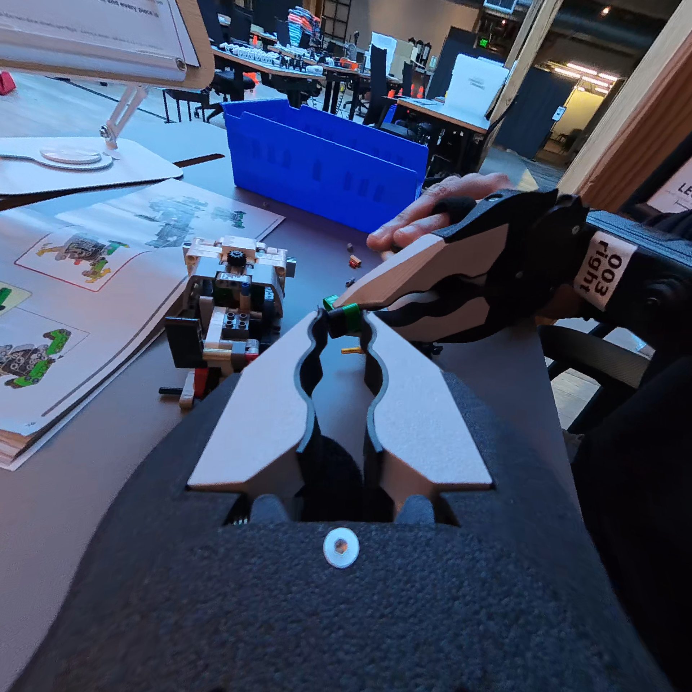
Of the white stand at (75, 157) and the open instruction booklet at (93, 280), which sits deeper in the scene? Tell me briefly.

The white stand is deeper.

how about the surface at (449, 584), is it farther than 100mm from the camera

No.

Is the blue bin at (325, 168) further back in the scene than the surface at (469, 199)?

Yes.

